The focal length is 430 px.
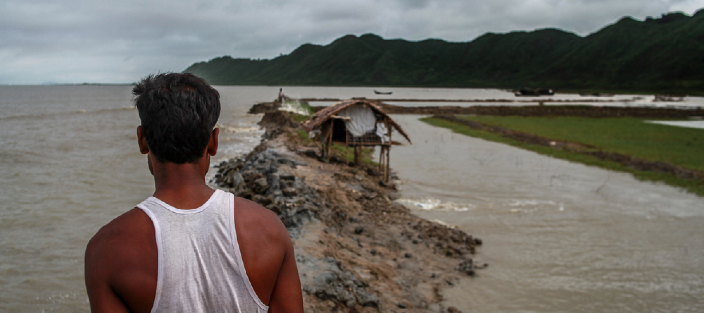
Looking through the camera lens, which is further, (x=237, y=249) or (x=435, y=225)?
(x=435, y=225)

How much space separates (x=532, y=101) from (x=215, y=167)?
205 ft

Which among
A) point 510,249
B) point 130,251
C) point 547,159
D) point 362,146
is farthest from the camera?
point 547,159

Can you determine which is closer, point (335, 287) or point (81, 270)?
point (335, 287)

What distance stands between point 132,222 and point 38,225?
10805 millimetres

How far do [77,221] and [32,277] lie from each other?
3183 millimetres

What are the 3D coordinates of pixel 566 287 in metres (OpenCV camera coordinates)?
(3.73, 2.28, 7.46)

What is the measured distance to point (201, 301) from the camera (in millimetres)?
1407

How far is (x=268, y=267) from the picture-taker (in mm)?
1489

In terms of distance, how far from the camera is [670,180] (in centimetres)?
1519

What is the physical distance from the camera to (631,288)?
754 cm

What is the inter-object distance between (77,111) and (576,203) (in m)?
53.4

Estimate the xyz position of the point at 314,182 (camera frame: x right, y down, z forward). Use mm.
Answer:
(-1045, 741, 12070)

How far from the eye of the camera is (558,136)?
26828mm

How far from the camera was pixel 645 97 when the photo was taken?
3113 inches

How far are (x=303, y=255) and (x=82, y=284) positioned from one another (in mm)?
3750

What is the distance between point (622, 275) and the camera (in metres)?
8.05

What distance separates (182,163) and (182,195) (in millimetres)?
127

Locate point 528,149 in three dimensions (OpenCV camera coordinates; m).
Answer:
(9.22, -0.35, 22.34)

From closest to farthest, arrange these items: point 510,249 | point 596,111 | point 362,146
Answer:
point 510,249 < point 362,146 < point 596,111

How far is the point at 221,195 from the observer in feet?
4.67

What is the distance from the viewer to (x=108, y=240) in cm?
133

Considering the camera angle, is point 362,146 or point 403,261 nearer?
point 403,261
